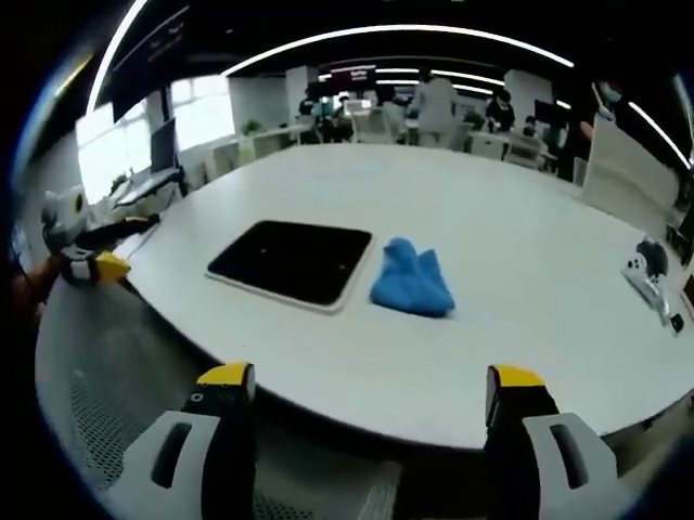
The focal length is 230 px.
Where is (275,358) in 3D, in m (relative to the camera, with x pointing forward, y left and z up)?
(0.194, 0.080, -0.087)

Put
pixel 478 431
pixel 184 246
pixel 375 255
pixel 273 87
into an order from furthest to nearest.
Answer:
pixel 273 87
pixel 184 246
pixel 375 255
pixel 478 431

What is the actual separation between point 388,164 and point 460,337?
0.67m

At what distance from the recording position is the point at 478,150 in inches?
91.04

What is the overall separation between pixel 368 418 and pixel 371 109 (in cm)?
240.6

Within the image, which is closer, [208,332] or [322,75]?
[208,332]

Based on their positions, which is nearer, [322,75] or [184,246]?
[184,246]

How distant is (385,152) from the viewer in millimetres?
921

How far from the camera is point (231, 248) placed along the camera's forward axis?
336mm

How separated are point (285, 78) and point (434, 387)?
26.013 ft

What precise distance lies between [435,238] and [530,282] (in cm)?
16.2

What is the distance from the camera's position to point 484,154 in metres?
2.31

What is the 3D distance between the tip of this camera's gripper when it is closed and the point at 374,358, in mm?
71

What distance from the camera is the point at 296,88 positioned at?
16.637ft

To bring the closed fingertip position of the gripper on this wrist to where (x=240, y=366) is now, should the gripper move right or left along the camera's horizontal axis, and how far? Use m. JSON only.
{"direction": "left", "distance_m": 0.074}

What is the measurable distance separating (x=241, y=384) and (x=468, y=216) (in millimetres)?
445

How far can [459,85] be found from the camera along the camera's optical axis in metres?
3.87

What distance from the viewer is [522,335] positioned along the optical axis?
194mm

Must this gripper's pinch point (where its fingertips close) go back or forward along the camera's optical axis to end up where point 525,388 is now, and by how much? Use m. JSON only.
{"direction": "back", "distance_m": 0.056}

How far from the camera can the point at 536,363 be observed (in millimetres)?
164

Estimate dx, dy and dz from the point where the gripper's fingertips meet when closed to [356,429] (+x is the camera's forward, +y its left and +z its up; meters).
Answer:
(0.016, 0.015, -0.071)

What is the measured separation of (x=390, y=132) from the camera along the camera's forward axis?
6.471ft

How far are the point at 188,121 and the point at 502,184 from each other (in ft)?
18.58

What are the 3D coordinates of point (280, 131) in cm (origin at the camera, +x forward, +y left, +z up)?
(353.3, 148.3, 248.8)

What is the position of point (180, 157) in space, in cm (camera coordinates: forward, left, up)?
(331.1, 379.4, 228.5)

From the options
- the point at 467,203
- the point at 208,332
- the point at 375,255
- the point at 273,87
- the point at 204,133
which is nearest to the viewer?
the point at 208,332

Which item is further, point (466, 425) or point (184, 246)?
point (184, 246)
